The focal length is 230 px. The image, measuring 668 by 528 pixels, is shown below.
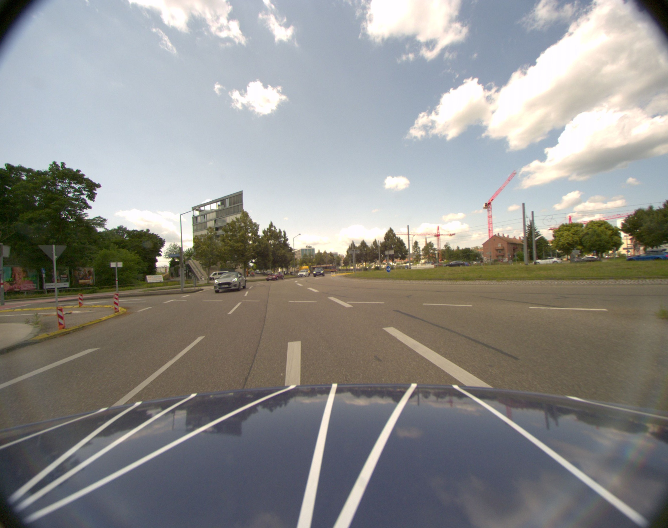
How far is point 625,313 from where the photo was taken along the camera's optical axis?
592 centimetres

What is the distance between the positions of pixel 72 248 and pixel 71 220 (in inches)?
127

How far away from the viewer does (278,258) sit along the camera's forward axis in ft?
176

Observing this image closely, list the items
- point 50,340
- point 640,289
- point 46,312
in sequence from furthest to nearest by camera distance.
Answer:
point 46,312
point 640,289
point 50,340

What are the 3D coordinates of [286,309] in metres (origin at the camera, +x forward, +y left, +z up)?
(9.36, 1.95, -1.72)

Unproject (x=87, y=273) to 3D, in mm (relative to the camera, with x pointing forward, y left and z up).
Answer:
(33880, 35755, -1019)

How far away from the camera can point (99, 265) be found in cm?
3714

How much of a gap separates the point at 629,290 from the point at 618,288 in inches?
22.0

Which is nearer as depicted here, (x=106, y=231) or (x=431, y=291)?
(x=431, y=291)

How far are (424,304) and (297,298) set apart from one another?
661cm

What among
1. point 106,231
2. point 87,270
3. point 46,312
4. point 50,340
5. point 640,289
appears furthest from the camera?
point 106,231

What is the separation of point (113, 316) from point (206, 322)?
19.0 ft

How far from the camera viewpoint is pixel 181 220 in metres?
30.7

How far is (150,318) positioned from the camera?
9244 mm

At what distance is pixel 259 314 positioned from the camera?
28.7 ft

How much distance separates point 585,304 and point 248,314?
11212 mm

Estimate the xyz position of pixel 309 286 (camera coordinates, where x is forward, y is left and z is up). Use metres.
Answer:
(19.77, 2.19, -1.63)

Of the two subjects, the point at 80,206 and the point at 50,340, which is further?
the point at 80,206

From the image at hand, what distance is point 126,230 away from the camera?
72509 mm

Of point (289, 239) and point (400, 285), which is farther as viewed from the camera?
point (289, 239)

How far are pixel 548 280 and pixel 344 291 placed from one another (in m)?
10.9

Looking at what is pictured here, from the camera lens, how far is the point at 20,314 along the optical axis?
12538mm

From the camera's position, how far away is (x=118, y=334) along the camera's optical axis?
22.8 feet
